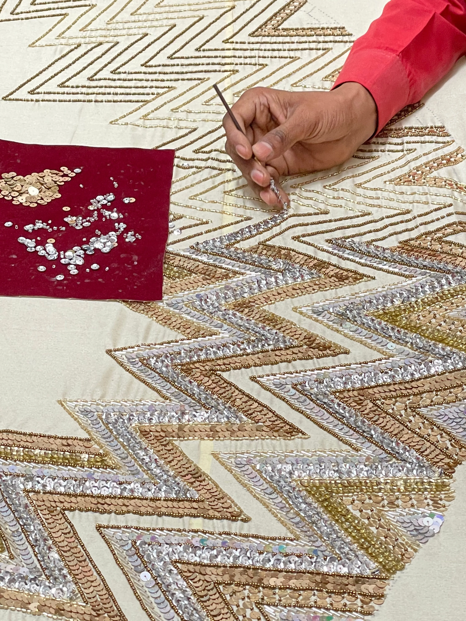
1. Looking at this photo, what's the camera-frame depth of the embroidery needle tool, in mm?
around 657 mm
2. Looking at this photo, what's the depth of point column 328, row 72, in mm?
around 800 mm
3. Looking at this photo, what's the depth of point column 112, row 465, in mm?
around 573 mm
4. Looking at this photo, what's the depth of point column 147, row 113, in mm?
around 768 mm
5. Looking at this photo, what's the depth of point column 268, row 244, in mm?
around 668 mm
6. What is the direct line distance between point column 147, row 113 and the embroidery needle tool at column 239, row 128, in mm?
around 138 mm
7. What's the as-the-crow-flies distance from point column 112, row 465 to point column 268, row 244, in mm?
around 198 mm
